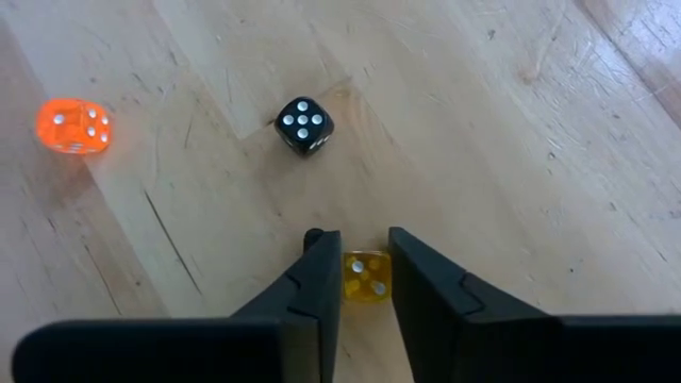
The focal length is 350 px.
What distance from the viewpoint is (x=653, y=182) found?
117 mm

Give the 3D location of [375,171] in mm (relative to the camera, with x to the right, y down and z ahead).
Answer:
(12, -6, 115)

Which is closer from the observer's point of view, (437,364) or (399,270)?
(437,364)

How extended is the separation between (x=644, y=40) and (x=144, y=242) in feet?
0.61

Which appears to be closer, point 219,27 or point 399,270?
point 399,270

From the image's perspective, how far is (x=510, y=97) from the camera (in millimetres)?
120

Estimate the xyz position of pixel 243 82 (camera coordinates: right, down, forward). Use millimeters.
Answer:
(-33, -37, 119)

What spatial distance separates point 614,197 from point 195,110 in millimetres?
145

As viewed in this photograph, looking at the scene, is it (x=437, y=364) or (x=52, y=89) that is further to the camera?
(x=52, y=89)

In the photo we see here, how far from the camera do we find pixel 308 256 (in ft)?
0.28

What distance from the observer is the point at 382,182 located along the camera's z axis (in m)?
0.12

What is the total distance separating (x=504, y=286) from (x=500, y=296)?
2.09 inches

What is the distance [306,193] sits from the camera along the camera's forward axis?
4.48 inches

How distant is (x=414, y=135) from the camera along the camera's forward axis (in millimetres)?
117

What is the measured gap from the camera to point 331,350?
0.260 ft

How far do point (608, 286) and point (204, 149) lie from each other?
139 mm

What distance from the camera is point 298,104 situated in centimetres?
10.4

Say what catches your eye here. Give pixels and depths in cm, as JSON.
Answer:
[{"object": "small yellow die", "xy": [366, 273], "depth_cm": 10.6}, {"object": "small black die", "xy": [305, 126], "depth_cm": 10.4}, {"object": "small orange die", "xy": [72, 126], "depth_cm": 10.3}]
